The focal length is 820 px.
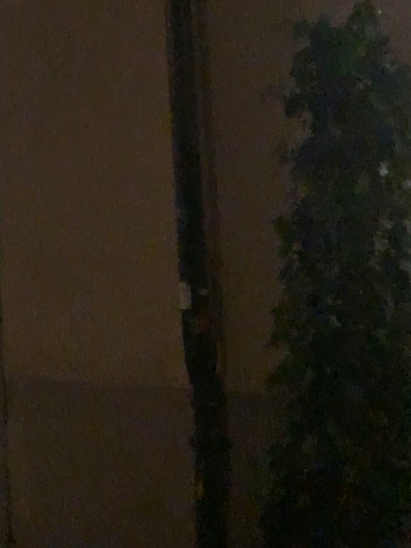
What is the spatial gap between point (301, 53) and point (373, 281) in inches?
26.3

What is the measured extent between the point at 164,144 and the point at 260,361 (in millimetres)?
839

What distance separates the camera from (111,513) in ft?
10.3

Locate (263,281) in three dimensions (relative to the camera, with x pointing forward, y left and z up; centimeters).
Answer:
(281, -20, -3)

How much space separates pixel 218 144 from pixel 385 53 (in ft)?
2.15

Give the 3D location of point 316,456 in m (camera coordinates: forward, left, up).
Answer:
(2.21, -0.30, -0.50)

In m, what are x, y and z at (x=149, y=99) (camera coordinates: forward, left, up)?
(2.94, 0.20, 0.63)

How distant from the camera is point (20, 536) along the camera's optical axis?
11.0 feet

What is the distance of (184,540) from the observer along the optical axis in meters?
3.04

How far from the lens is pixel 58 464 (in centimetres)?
323

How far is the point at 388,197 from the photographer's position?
2.21 metres

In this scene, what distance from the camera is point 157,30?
2899mm

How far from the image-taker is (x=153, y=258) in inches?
118

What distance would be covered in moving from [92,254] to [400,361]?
4.38 ft

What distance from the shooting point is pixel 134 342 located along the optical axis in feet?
10.0

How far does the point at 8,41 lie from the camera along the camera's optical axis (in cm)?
315
